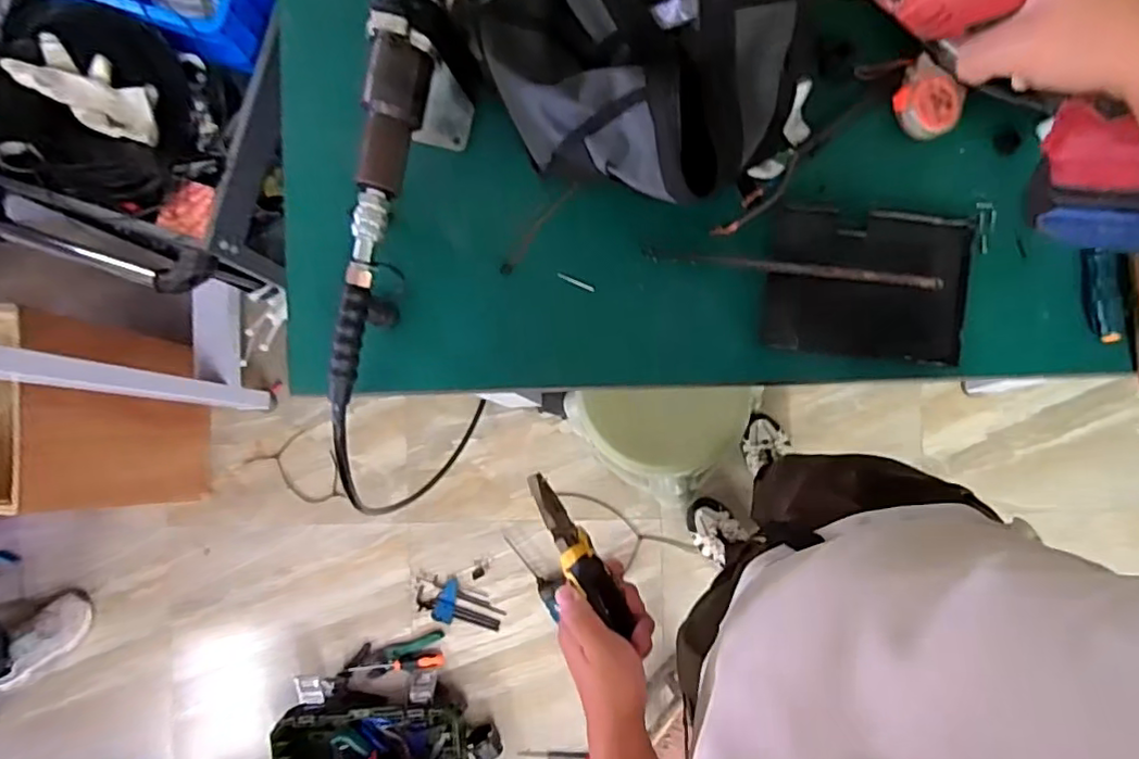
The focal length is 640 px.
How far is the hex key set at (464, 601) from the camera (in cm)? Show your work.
Edge pixels: (415, 601), (503, 612)
True size ≈ 21.3 cm
Size in the image = √((503 - 415)² + (612 - 601)²) = 89 px
Distance = focal length · true size / size in the image = 640 · 21.3 / 89 = 153.2 cm
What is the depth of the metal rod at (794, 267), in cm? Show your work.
Edge pixels: (646, 253), (945, 284)
True size ≈ 30.8 cm
Size in the image = √((945 - 646)² + (284 - 253)²) = 301 px
Distance = focal length · true size / size in the image = 640 · 30.8 / 301 = 65.5 cm
